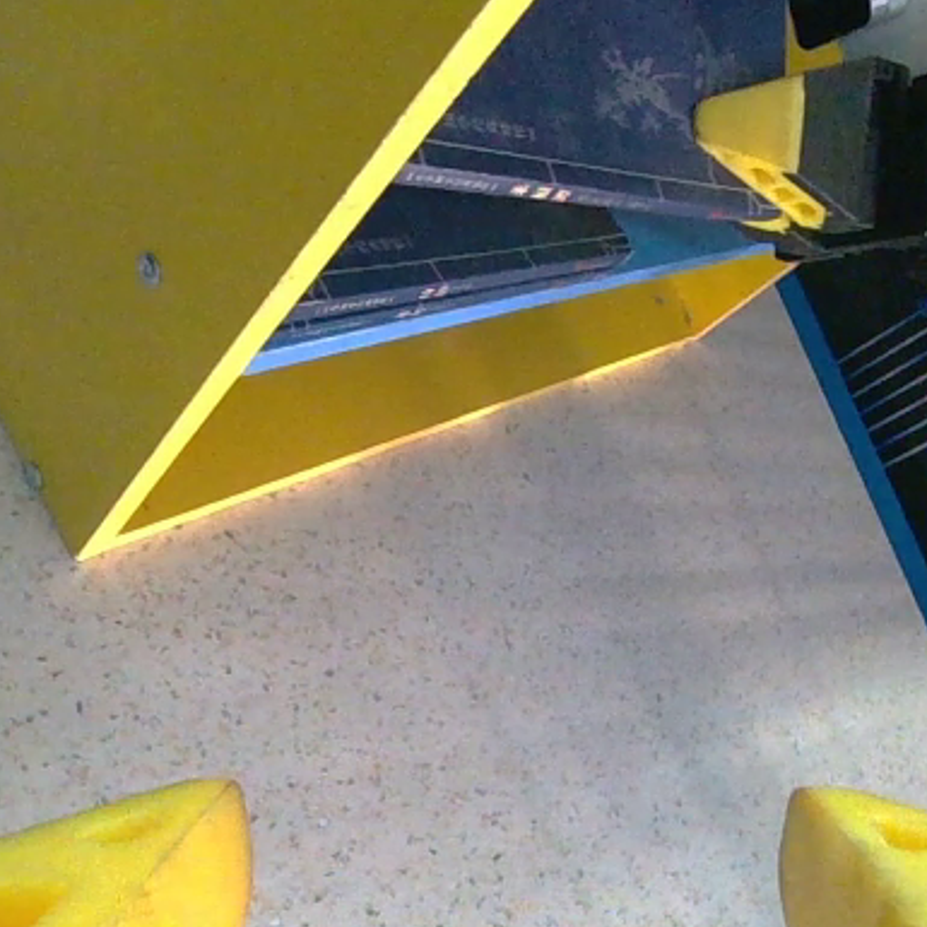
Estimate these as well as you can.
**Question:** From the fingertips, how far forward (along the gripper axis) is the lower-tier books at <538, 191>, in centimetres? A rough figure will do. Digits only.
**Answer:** 24

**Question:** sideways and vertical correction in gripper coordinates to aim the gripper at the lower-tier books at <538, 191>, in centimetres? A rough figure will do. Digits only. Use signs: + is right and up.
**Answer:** [1, 2]

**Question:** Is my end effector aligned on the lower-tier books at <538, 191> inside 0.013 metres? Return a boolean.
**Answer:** False

